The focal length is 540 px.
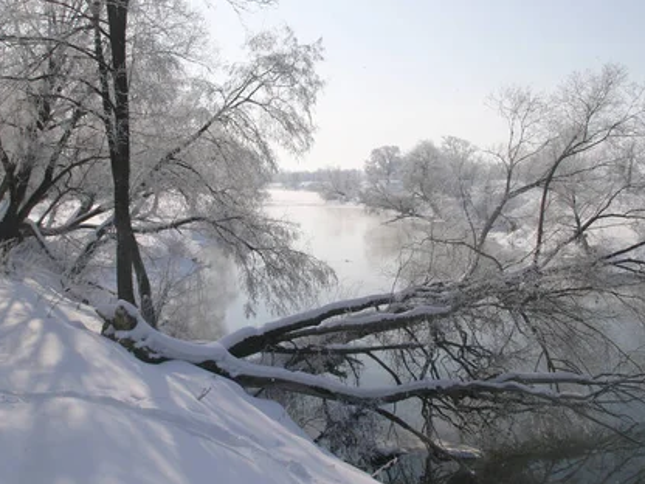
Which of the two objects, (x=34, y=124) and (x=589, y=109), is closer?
(x=34, y=124)

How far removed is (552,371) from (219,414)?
599cm

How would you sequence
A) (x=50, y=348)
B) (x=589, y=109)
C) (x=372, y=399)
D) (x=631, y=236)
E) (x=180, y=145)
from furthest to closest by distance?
(x=631, y=236)
(x=589, y=109)
(x=180, y=145)
(x=372, y=399)
(x=50, y=348)

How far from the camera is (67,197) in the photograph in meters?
14.0

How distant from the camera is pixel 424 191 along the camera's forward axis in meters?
15.1

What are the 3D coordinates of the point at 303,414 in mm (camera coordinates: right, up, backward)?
(-303, -2689, -8302)

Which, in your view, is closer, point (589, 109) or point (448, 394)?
point (448, 394)

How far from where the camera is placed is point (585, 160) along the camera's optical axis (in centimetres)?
1275

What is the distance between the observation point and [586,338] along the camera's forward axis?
29.3 ft

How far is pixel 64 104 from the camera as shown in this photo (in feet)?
30.9

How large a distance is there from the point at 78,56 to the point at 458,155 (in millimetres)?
9887

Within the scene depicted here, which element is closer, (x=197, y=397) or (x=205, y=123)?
(x=197, y=397)

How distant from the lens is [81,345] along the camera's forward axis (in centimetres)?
541

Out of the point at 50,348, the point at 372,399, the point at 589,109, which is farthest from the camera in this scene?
the point at 589,109

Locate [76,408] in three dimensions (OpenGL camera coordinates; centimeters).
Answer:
(-172, -117, -370)

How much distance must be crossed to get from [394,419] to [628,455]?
12.8 feet

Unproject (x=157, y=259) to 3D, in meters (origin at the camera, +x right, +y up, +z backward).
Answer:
(-3.57, -0.39, -11.55)

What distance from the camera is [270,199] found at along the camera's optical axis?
38.6ft

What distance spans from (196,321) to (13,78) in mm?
6796

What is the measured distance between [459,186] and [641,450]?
754 cm

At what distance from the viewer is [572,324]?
9059 millimetres

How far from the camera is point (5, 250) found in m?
11.6

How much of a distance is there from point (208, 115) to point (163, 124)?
3.33ft
